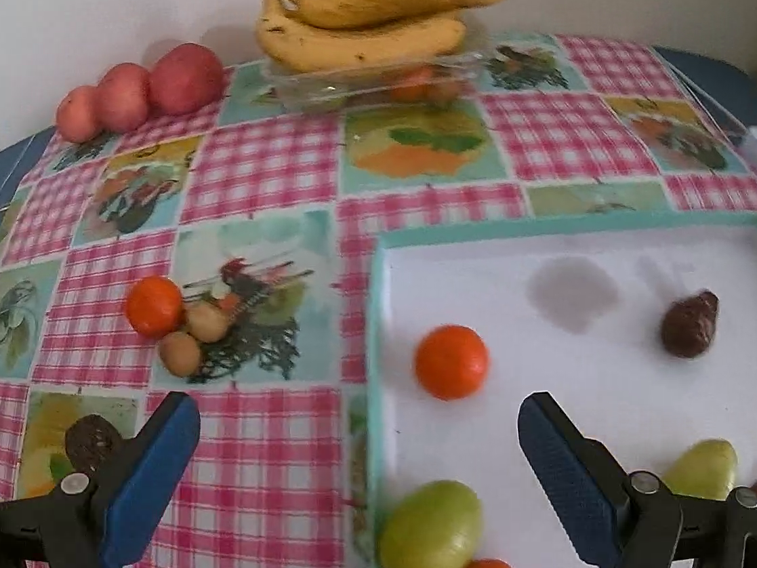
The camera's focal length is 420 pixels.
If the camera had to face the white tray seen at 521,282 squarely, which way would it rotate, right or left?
Right
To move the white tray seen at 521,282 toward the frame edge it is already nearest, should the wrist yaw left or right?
Left
